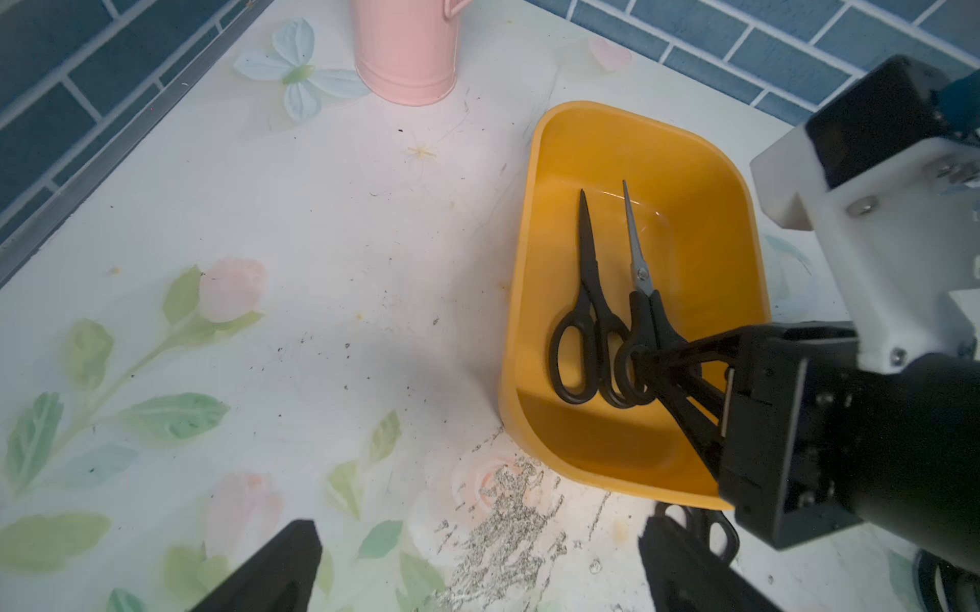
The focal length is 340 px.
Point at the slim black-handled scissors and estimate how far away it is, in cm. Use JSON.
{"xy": [597, 364], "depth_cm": 24.2}
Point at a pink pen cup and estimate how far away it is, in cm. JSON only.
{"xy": [406, 34], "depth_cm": 25.6}
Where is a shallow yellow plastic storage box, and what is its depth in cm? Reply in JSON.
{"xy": [628, 451], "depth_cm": 23.5}
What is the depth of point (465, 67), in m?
0.33
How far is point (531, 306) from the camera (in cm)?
25.6
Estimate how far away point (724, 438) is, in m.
0.12
